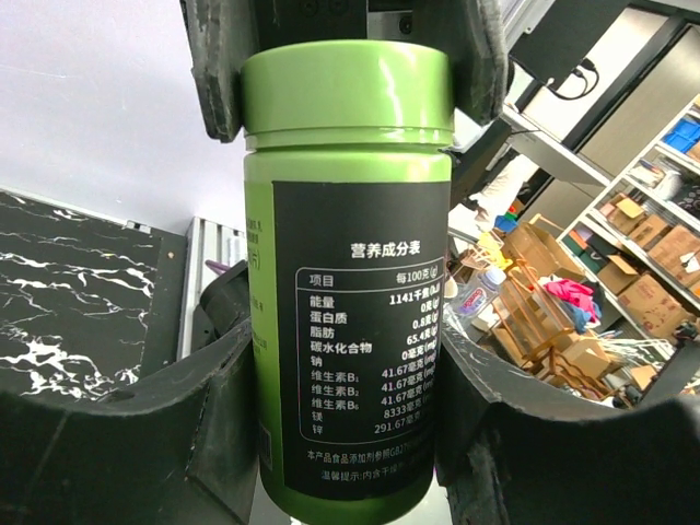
(1) Find the distance between the surface at (259, 281) and the camera. Answer in millimeters. No need to be exact.
Solution: 96 millimetres
(2) Tell me if the surface at (360, 441) is beyond 200 millimetres from the camera.
Solution: no
(3) How far away from the viewer does the surface at (359, 346) sit, in millimeters? No need to be exact.
Solution: 89 millimetres
(4) Of the two, the surface at (372, 287) and the surface at (675, 260), which is closest to the camera?
Solution: the surface at (372, 287)
